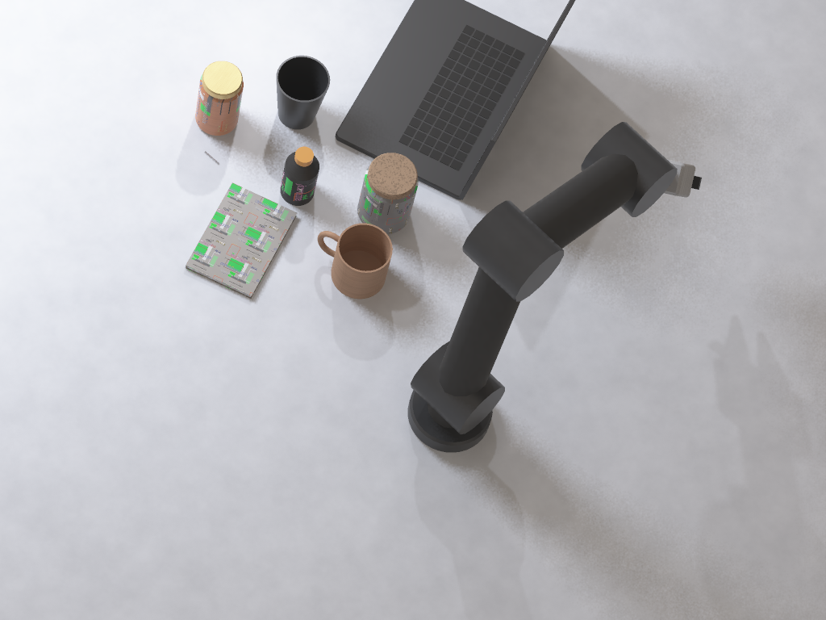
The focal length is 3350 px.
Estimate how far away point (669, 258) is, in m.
5.56
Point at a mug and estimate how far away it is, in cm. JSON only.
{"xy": [359, 259], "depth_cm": 547.7}
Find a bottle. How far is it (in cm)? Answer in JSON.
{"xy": [299, 177], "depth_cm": 543.3}
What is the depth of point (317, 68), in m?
5.52
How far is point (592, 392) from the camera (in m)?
5.43
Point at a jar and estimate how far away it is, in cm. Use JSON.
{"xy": [388, 192], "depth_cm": 539.4}
